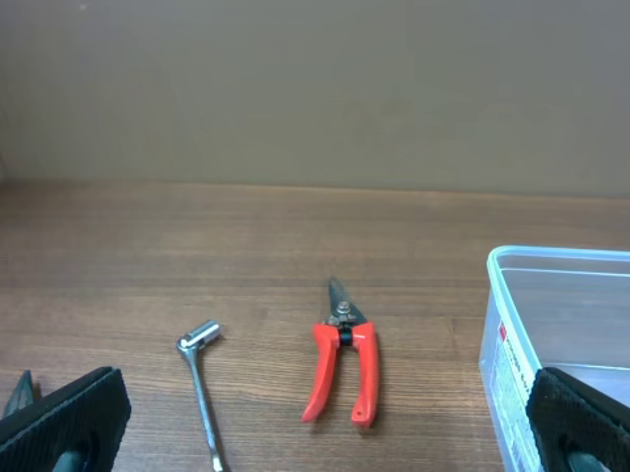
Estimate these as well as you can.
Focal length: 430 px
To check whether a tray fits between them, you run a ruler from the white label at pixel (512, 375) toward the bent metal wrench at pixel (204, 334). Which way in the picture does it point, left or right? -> left
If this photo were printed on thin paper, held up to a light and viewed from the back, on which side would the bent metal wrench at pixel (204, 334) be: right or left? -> right
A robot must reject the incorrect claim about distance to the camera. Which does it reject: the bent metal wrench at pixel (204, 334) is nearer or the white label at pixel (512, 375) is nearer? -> the bent metal wrench is nearer
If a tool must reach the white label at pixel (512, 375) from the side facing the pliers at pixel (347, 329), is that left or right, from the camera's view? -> left
